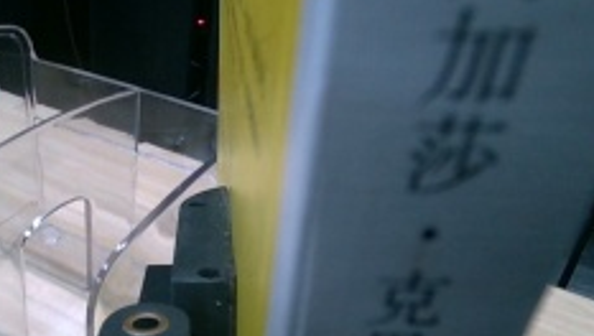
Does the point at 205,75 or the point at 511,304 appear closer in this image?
the point at 511,304

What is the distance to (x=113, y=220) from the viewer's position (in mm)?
321

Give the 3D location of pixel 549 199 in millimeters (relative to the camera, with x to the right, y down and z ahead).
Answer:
(16, 2, 39)

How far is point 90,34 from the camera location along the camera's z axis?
4.782 ft

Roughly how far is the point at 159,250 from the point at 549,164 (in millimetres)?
184

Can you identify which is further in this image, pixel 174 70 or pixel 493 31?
pixel 174 70

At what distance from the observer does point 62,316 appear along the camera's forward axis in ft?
1.00

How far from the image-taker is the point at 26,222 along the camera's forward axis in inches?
9.78

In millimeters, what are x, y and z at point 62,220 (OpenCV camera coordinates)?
(-123, 27, 277)

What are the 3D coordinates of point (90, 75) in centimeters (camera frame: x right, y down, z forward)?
(-11.9, -5.4, 30.9)

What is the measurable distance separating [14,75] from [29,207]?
3.97 inches

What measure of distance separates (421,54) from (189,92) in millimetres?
1634

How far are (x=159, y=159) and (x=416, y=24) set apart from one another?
29.9cm

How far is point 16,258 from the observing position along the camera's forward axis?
0.25 metres

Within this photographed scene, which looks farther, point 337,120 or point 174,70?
point 174,70

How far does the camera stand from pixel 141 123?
0.31 metres

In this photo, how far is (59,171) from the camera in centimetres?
26.4

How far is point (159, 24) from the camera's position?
1490 millimetres

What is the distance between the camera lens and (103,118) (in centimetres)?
28.4

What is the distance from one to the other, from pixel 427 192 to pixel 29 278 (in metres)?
0.34

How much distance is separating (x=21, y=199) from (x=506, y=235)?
0.25 meters
